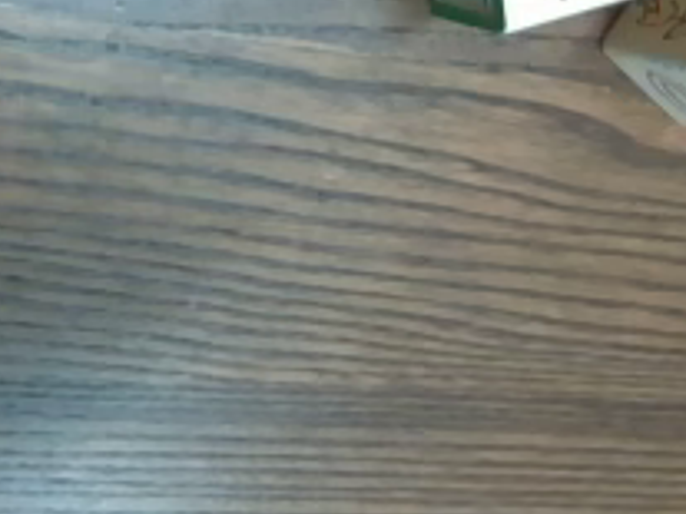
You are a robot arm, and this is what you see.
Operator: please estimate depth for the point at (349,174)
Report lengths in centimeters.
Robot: 22.4
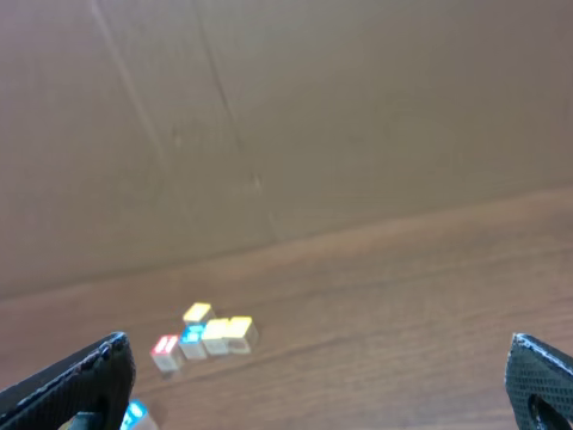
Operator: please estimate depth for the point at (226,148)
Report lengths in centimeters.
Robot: 64.0
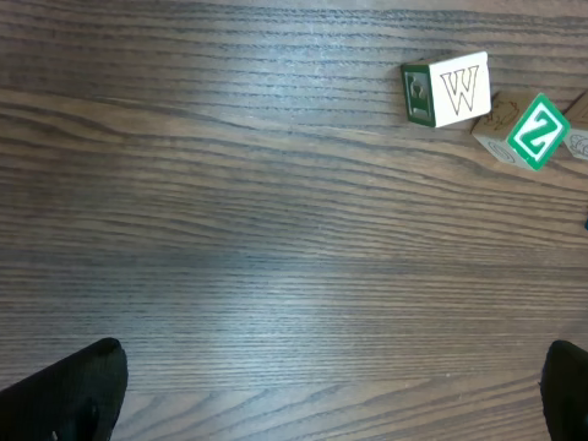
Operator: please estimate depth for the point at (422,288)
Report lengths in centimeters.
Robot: 24.9
